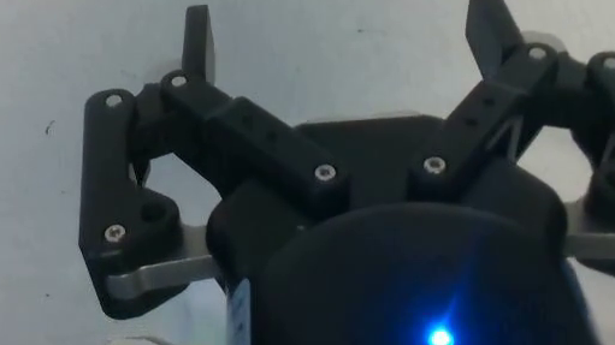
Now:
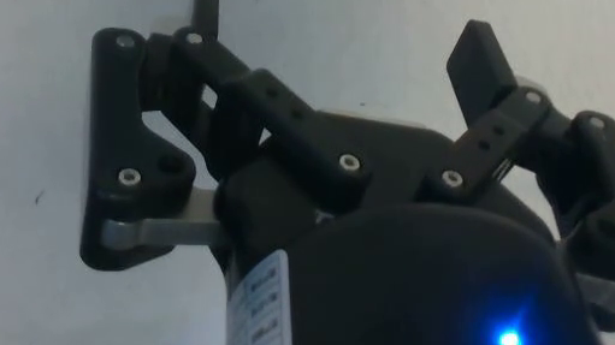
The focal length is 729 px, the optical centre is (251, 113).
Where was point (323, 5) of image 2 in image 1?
out of view
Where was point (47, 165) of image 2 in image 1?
[55, 92]
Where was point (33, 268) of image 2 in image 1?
[45, 206]
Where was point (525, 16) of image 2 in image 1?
out of view
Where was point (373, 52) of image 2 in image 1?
out of view
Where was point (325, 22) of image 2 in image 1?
out of view
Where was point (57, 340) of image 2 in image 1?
[70, 287]
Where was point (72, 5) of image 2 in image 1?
out of view
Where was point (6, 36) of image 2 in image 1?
out of view
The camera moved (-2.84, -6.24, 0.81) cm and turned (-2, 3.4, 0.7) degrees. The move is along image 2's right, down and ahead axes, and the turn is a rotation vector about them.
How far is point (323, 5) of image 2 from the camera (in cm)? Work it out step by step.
In image 1: out of view, so can't triangulate
Estimated depth ~ 39.1 cm
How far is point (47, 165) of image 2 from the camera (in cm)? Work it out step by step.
In image 1: (55, 92)
Lens distortion: small
Without the rotation = (55, 92) rotated by (2, -3.4, -0.7) degrees = (7, 69)
Parallax in y = 69 - 165 = -96 px
Pixels from centre = 69 - 113 = -44 px
Depth = (focal length * move down - pixels from centre * move ahead) / parallax = (729 * (-6.24) - (-44) * 0.81) / (-96) = (-4548.96 - (-35.64)) / (-96) = -4513.32 / (-96) = 47.0 cm
